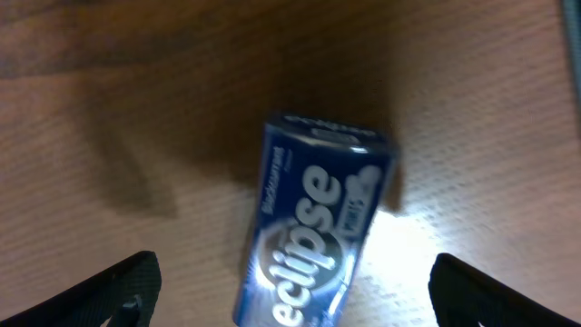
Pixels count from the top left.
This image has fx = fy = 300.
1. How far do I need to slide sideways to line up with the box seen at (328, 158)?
Maybe 0.010 m right.
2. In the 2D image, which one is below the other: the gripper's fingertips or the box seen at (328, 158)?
The gripper's fingertips appear below the box seen at (328, 158) in the 2D image.
